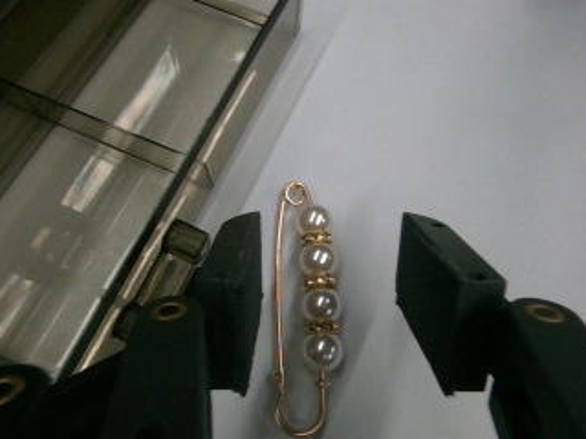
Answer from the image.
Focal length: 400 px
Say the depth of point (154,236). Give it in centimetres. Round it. Estimated at 10 centimetres.
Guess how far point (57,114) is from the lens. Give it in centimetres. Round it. I'd estimate 14 centimetres.
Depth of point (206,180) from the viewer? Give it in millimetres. It's about 124 millimetres away.
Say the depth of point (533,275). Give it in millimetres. Point (533,275) sits about 128 millimetres away.
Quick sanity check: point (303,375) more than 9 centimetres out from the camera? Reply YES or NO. YES.
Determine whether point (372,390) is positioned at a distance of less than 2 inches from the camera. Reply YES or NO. NO.
